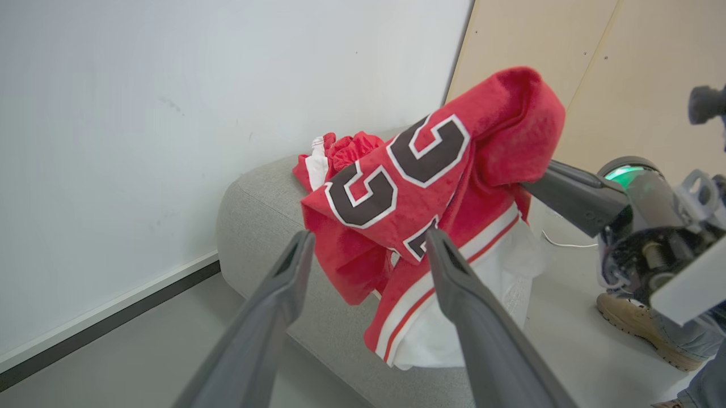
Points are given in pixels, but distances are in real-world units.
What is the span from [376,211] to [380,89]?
3.198 feet

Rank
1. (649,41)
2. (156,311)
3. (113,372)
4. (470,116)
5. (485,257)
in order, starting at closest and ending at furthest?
(470,116)
(485,257)
(113,372)
(156,311)
(649,41)

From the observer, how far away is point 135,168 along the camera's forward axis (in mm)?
478

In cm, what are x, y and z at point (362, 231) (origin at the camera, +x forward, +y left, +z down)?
(16.4, 0.1, 0.9)

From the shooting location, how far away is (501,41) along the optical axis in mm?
1290

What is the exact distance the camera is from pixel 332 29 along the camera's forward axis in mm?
706

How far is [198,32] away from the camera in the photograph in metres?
0.47

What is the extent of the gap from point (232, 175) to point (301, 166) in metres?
0.27

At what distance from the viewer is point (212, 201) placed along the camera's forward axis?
0.64 metres

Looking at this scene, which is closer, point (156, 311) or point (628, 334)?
point (156, 311)

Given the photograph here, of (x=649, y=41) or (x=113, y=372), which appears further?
(x=649, y=41)

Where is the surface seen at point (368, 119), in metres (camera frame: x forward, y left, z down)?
(1.034, -0.022, -0.362)

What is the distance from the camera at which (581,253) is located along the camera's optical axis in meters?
1.13

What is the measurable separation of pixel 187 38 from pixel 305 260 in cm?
55.9

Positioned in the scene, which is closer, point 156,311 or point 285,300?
point 285,300

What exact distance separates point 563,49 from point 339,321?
1522 mm

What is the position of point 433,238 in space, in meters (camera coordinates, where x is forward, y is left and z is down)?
(0.099, -0.025, 0.008)

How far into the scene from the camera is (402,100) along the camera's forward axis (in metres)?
1.19

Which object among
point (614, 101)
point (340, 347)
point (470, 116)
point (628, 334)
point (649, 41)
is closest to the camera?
point (470, 116)

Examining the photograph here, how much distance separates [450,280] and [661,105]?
1.68 meters

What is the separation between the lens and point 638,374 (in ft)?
2.21

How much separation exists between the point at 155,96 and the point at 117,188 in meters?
0.17

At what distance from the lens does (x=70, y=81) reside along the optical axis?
36.1cm
